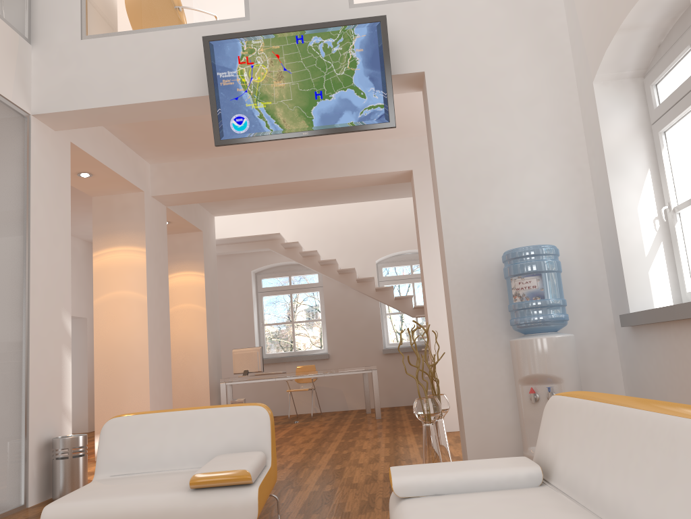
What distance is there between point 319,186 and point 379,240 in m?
3.70

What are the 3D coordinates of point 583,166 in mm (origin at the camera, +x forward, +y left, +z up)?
(4409, -1752, 684)

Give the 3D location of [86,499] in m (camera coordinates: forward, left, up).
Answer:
(2.58, 1.12, -1.03)

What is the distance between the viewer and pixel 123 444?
3142 millimetres

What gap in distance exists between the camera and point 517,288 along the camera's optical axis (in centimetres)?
394

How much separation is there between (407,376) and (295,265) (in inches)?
116

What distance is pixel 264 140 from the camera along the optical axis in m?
4.55

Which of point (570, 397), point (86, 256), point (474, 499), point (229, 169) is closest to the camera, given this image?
point (474, 499)

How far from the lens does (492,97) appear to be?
4.55 metres

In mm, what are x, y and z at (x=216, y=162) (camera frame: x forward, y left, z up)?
(7219, 1559, 1168)

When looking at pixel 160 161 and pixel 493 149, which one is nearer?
pixel 493 149

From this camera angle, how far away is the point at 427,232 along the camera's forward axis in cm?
689

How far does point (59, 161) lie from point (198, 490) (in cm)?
367

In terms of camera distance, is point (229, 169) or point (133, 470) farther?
point (229, 169)

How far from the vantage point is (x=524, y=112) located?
14.8 feet

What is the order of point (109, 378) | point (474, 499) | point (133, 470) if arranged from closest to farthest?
point (474, 499)
point (133, 470)
point (109, 378)

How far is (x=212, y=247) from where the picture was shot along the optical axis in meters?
9.69

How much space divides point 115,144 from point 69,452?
3263 mm

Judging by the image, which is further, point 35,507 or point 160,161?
point 160,161

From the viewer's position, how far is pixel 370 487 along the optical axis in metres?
4.02

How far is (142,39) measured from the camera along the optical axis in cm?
484

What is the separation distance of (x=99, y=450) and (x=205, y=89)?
2835 mm

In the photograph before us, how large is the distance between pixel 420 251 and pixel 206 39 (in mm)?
3469
